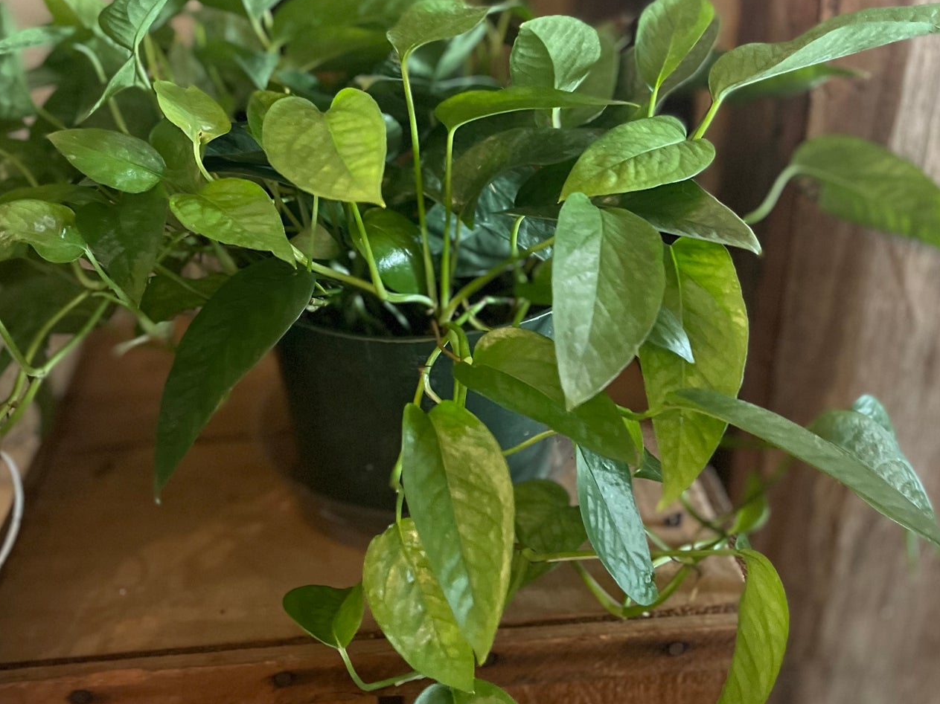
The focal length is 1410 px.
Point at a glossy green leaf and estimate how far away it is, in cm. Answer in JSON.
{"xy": [462, 514], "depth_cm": 63.1}
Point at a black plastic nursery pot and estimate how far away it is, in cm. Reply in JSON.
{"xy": [371, 418], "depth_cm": 80.5}
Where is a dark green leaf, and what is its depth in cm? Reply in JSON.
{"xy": [707, 366], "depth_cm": 67.5}
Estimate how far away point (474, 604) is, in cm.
61.2
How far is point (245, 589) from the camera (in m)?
0.83
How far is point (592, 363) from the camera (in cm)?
58.3
